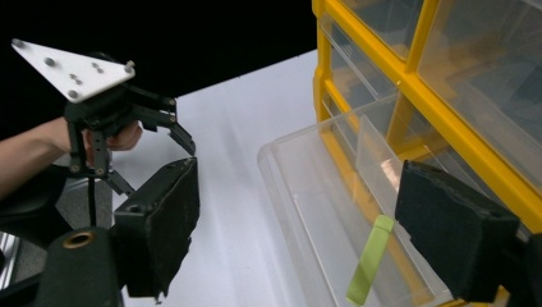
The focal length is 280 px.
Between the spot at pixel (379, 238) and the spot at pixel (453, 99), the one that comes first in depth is the spot at pixel (453, 99).
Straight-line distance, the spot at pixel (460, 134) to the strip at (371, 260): 106 millimetres.
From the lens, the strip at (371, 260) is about 201 millimetres away.
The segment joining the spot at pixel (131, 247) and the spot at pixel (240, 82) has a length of 488 millimetres.
